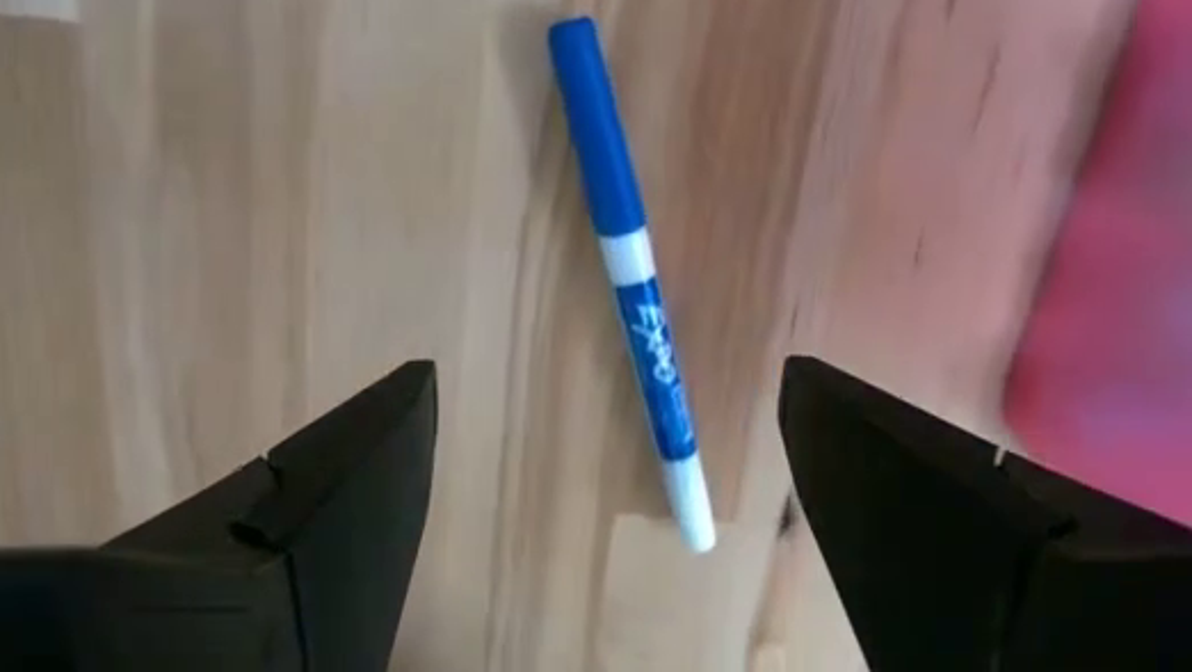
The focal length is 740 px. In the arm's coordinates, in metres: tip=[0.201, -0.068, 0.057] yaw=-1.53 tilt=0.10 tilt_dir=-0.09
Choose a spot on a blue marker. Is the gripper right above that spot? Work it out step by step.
Blue marker: pixel (629, 280)
Where the gripper would land: (588, 263)
Error right in the image: about 0.009 m
Error up in the image: about -0.001 m
Image right, in the arm's axes = (cos(yaw), sin(yaw)) = (cos(-1.53), sin(-1.53)) = (0.041, -0.999)
Image up, in the arm's axes = (-sin(yaw), cos(yaw)) = (0.999, 0.041)
Move = error right * image right + error up * image up = 0.009 * (0.041, -0.999) + (-0.001) * (0.999, 0.041) = (-0.001, -0.009) m
New position = tip + move = (0.201, -0.068) + (-0.001, -0.009) = (0.200, -0.077) m
Distance to move = sqrt((-0.001)^2 + (-0.009)^2) = 0.009 m
Lined up (within 0.02 m)? 0.009 < 0.02, so yes
